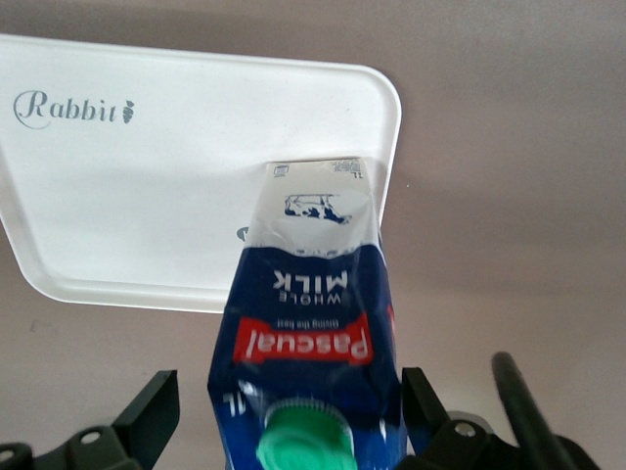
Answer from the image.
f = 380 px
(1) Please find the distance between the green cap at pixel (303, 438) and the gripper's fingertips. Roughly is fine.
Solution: 47 millimetres
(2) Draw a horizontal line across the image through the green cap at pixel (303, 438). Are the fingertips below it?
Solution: no
